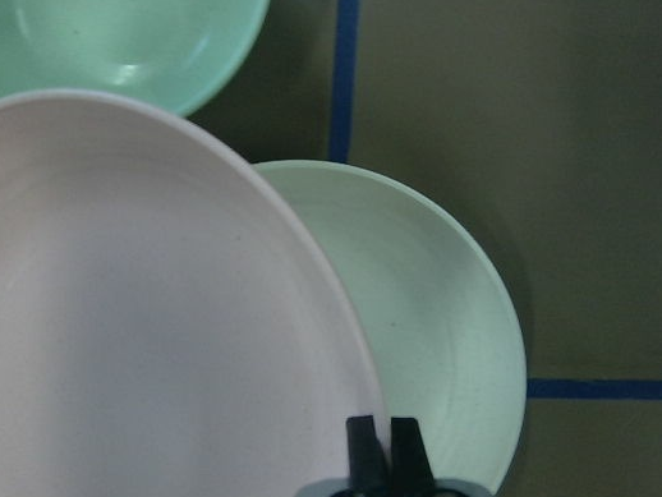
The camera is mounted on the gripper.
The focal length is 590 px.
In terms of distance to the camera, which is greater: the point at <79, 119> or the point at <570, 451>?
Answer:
point at <570, 451>
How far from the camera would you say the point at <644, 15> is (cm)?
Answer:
27.6
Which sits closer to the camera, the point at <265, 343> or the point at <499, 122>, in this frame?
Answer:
point at <265, 343>
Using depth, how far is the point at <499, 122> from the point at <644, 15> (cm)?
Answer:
8.4
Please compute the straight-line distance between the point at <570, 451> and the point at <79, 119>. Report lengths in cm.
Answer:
26.5
